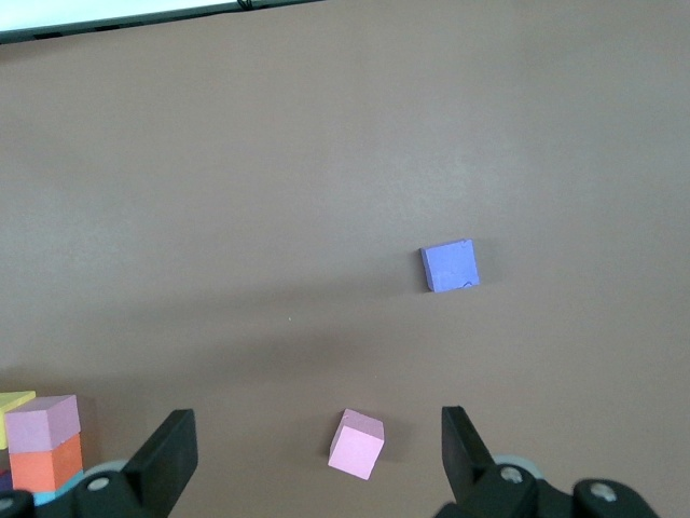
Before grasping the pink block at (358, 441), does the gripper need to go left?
nope
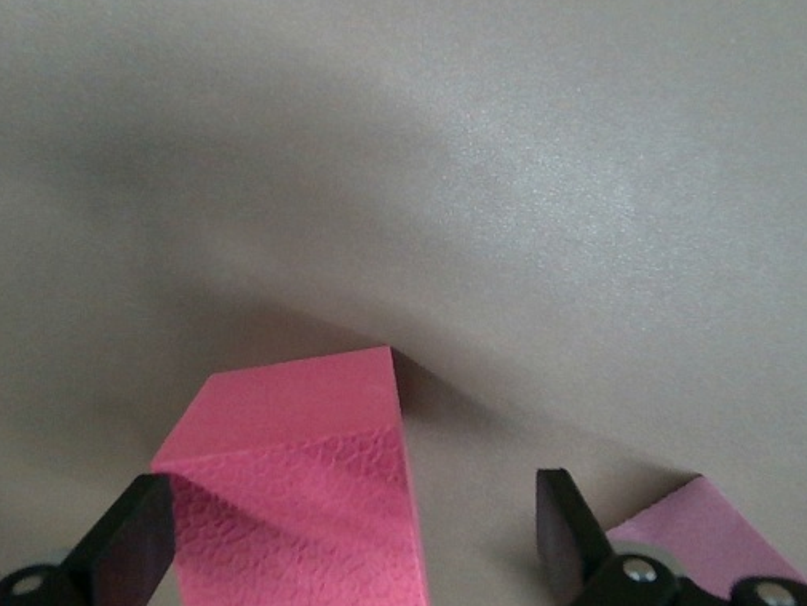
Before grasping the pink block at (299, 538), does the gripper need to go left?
yep
